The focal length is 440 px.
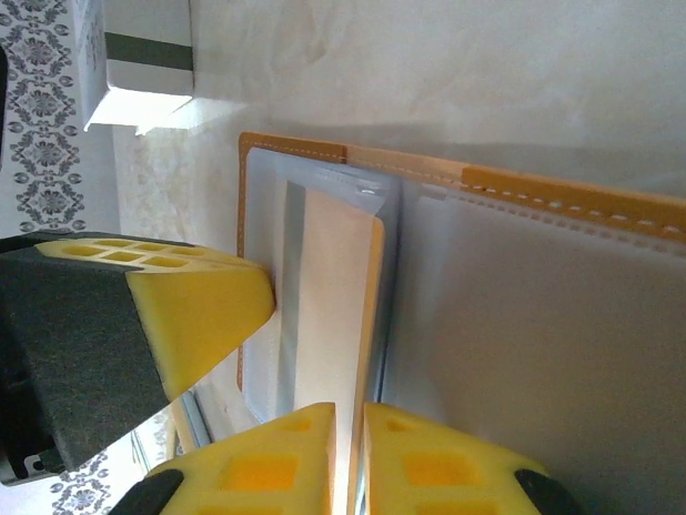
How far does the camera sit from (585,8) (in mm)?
63

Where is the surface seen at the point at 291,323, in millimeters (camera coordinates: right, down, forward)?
(-15, 20, 130)

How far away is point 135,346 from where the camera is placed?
0.354 ft

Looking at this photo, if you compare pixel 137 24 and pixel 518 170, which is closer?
pixel 518 170

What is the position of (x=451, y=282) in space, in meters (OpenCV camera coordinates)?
(0.022, 0.005, 0.090)

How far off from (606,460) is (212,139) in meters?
0.198

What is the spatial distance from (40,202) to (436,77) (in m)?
0.602

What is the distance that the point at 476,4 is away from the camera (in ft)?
0.258

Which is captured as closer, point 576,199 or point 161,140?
point 576,199

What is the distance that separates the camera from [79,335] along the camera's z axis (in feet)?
0.346

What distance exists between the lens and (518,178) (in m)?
0.074

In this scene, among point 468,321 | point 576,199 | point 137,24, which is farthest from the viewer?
point 137,24

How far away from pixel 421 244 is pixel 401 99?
33 mm

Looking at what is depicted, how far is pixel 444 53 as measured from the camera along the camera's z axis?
0.086 m

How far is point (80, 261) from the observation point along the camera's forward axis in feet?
0.364

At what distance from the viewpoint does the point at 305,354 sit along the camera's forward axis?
0.123 meters

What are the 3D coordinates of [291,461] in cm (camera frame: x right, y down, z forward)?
(-0.8, 3.2, 6.9)

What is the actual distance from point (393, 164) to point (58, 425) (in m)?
0.104

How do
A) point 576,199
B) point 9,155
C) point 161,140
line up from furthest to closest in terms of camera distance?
1. point 9,155
2. point 161,140
3. point 576,199

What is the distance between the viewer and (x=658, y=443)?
0.059 meters

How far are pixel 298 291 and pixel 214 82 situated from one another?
12.7cm

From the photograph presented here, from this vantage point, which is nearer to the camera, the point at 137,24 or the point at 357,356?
the point at 357,356

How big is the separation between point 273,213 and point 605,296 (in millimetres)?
97
